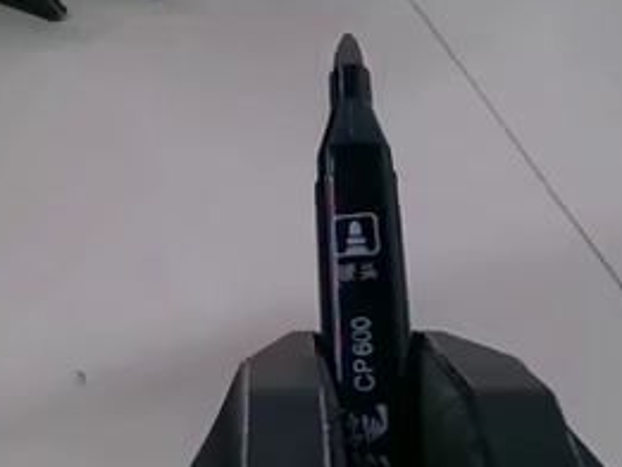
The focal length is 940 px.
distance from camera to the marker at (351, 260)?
It's about 9.6 cm away.
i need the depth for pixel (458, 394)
Roughly 7.5 cm from the viewpoint.
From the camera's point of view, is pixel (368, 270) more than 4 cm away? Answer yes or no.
Yes.
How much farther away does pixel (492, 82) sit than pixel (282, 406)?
Depth difference is 24.3 cm.
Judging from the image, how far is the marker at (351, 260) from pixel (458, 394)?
My estimate is 2.5 cm.
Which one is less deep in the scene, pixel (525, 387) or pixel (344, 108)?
That's pixel (525, 387).
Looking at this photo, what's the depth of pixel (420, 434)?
I'd estimate 8.5 cm.
